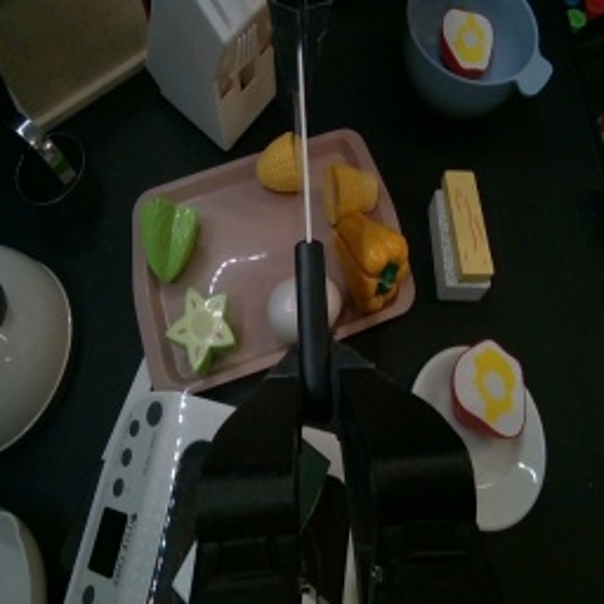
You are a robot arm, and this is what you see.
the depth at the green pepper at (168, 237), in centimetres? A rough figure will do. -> Roughly 27 cm.
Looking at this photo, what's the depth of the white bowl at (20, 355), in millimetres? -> I'd estimate 227 mm.
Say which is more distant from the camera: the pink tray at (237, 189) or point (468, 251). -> The pink tray at (237, 189) sits farther back.
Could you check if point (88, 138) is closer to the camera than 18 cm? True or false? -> False
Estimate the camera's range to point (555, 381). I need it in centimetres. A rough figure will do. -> It's about 26 cm away.
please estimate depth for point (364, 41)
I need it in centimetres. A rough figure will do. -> I'd say 35 cm.
